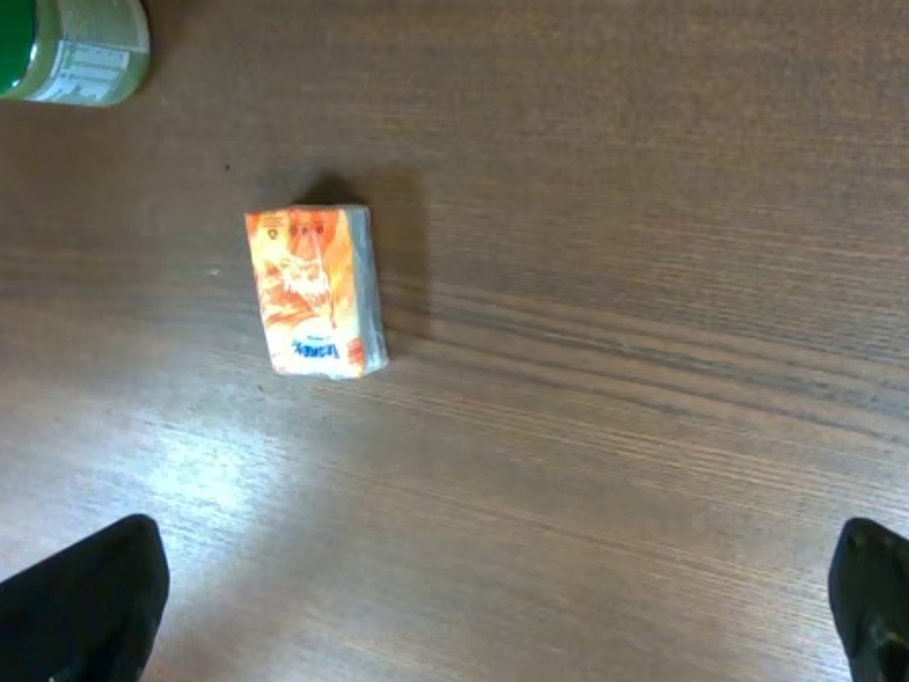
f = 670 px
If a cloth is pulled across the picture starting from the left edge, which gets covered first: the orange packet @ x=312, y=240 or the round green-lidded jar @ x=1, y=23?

the round green-lidded jar

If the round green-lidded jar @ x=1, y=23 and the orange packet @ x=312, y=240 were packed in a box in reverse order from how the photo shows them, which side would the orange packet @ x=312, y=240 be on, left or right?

left

